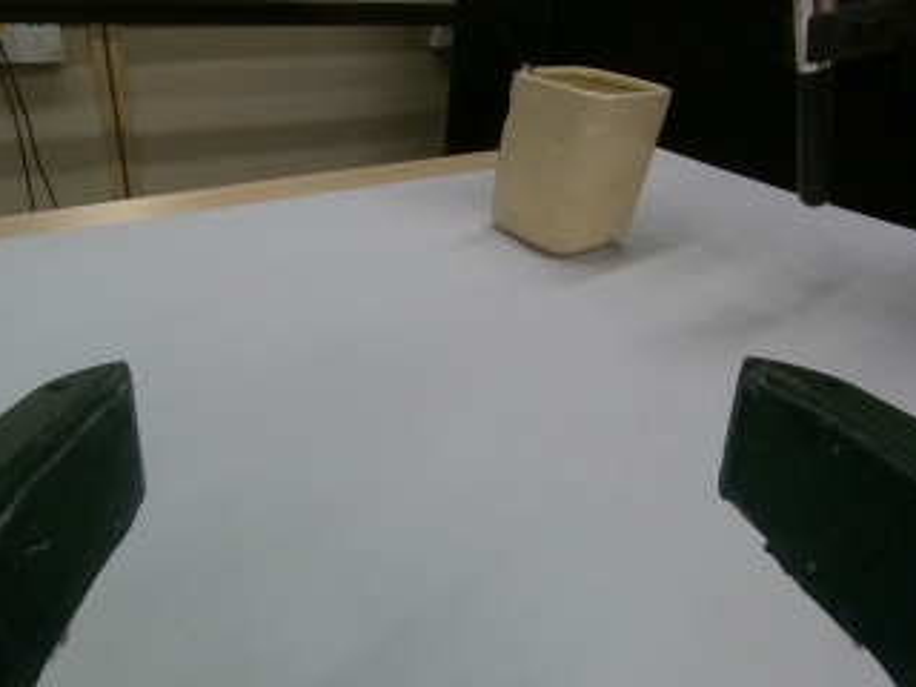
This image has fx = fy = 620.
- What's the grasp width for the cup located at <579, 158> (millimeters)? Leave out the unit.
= 99
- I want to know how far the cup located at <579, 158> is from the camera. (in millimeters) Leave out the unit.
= 386
